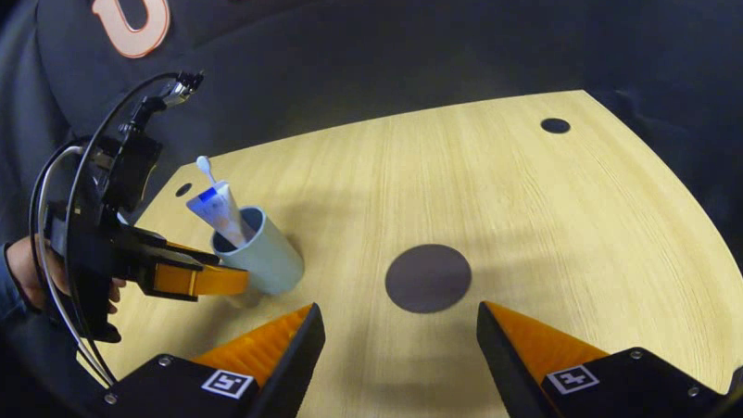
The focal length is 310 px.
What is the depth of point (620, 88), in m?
0.449
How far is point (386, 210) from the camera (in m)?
0.400
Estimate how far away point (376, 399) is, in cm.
21.3
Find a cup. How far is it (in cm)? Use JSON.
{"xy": [266, 257], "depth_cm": 30.0}
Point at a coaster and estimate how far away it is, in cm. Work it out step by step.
Position in the image: (427, 277)
Edges: (385, 278), (472, 278)
Apparent size = 472 - 385 = 87 px
True size ~ 8.9 cm
Depth = focal length * true size / apparent size = 310 * 8.9 / 87 = 31.7 cm
